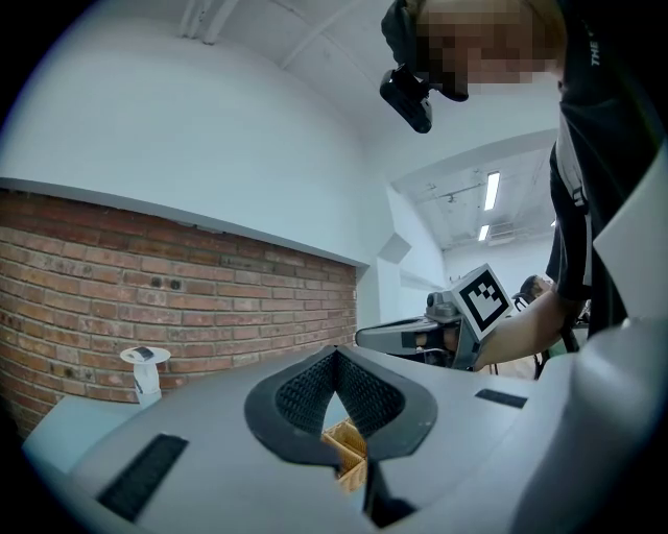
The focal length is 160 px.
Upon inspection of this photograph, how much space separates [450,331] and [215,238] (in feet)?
2.466

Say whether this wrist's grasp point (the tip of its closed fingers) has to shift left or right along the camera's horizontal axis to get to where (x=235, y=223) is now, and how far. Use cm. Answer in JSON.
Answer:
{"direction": "left", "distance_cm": 35.3}

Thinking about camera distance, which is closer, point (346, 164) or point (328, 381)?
point (328, 381)

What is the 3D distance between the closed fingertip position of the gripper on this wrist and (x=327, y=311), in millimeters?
840

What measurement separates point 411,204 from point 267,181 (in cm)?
285.2

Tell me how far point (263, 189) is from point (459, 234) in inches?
220.59

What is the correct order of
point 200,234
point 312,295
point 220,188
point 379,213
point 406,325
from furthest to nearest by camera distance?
point 379,213 > point 312,295 > point 200,234 > point 220,188 > point 406,325

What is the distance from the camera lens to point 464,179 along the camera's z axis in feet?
6.893

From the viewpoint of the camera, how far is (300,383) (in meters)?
0.073

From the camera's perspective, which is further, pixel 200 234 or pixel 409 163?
pixel 409 163

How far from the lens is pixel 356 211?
1101 mm

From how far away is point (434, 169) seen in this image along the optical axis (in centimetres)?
102.4

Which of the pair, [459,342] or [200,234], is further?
[200,234]

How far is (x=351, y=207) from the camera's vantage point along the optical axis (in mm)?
1059

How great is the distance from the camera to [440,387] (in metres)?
0.054

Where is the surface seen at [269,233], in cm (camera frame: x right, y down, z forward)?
(-25.1, -14.4, 59.1)

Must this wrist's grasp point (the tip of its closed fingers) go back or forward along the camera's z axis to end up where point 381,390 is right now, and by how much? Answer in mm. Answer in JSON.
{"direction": "back", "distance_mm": 45}

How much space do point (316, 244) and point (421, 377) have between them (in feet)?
2.410

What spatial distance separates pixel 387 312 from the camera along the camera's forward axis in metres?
1.073

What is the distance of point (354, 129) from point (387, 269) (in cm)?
163.2

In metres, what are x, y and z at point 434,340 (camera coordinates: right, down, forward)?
(0.120, 0.085, 0.159)

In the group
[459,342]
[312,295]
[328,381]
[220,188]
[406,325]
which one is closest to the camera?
[328,381]

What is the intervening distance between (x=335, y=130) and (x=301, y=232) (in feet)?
3.749

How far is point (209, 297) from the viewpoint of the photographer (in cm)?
49.9

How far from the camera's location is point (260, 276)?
2.192 feet

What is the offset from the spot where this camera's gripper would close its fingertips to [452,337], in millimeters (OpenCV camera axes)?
(132, 27, 41)

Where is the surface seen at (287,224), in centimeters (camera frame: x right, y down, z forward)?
(-19.9, -19.5, 65.7)
